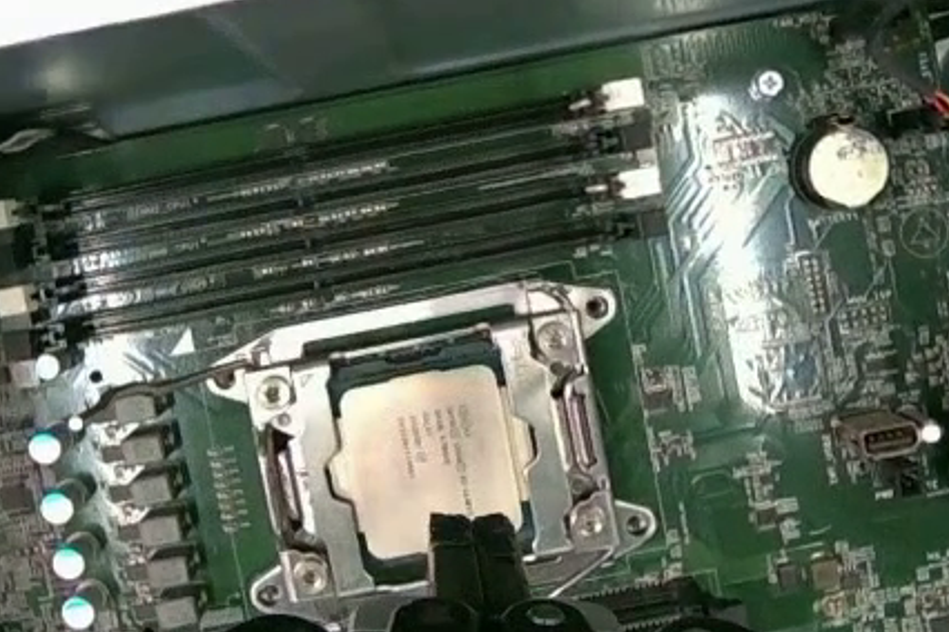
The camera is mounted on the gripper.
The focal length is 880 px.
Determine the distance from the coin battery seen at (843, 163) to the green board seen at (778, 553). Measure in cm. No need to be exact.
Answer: Around 10 centimeters.
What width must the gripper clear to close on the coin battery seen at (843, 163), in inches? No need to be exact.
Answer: Around 1 inch.
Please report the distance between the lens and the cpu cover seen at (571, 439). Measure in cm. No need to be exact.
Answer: Around 21 centimeters.
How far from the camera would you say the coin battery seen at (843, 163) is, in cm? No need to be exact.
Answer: Around 21 centimeters.
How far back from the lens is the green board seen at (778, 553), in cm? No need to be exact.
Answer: Around 22 centimeters.
